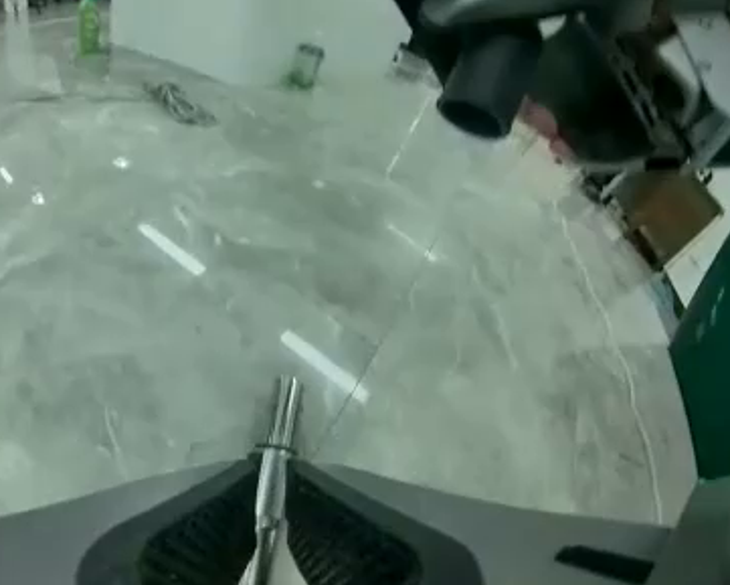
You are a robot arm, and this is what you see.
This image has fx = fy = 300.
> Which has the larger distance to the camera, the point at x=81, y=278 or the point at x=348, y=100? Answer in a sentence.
The farther one is the point at x=348, y=100.
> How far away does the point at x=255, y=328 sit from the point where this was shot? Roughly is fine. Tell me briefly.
Maybe 13 inches.
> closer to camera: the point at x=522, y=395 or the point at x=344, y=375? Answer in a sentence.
It's the point at x=344, y=375.
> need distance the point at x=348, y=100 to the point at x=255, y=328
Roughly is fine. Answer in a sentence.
They're about 41 inches apart.
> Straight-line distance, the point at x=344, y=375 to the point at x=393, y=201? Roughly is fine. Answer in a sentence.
I get 17 inches.
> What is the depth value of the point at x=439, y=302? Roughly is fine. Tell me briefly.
Roughly 20 inches.
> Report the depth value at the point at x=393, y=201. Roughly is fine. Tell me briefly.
Around 26 inches.
